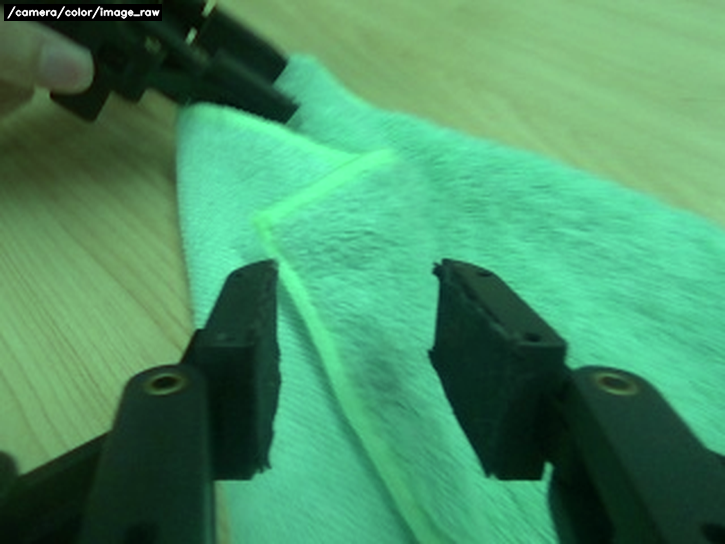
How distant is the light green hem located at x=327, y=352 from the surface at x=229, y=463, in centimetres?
approx 7.6 cm
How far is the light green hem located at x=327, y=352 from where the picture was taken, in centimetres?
14.8 cm, roughly.
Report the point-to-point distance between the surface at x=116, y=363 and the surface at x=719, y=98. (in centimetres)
approx 26.8 cm
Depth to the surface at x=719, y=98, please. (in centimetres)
Close to 22.8 cm.
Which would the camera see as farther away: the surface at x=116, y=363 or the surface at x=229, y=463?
The surface at x=116, y=363 lies farther out.
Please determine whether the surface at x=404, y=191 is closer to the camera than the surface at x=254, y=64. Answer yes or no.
yes
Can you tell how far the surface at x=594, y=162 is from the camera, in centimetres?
20.6 cm.
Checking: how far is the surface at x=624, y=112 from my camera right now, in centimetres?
The surface at x=624, y=112 sits about 22.4 cm away.
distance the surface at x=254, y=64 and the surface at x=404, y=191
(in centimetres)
It comes to 9.5 cm.
